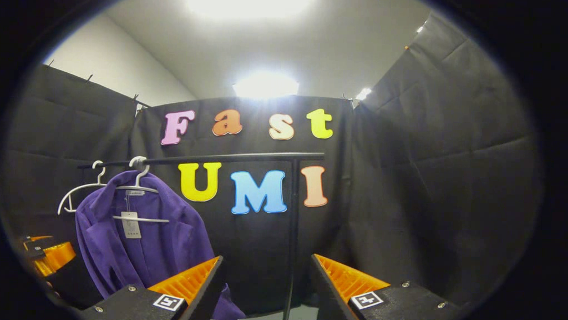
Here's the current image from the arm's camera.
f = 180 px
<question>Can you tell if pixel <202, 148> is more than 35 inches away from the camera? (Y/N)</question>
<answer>Y</answer>
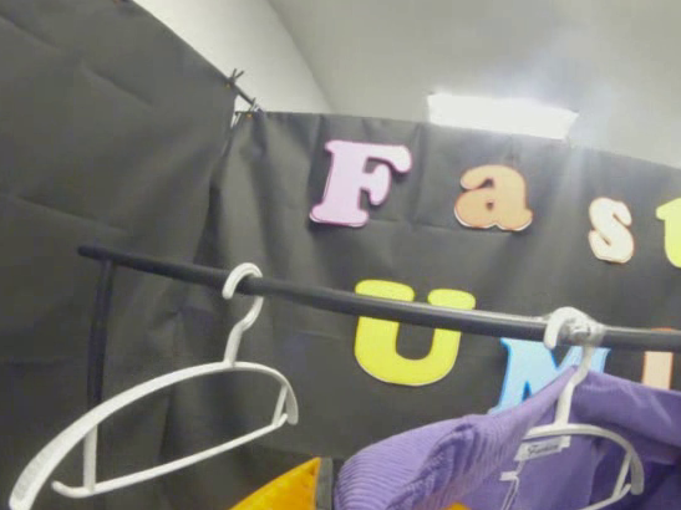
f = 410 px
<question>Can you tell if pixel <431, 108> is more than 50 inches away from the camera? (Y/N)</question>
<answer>Y</answer>
